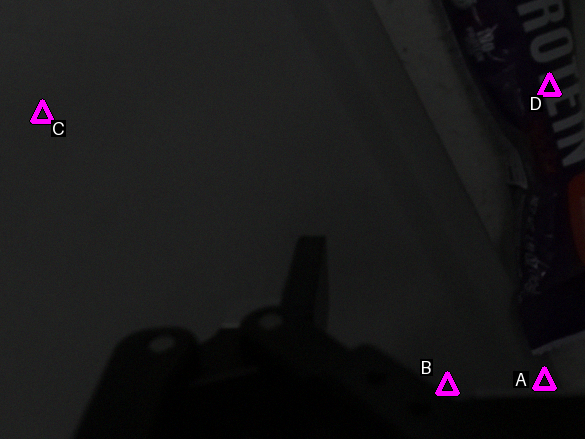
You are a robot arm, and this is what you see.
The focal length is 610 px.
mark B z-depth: 0.23 m.
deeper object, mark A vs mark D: Mark A.
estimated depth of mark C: 0.18 m.
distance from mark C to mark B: 0.16 m.
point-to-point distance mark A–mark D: 0.12 m.
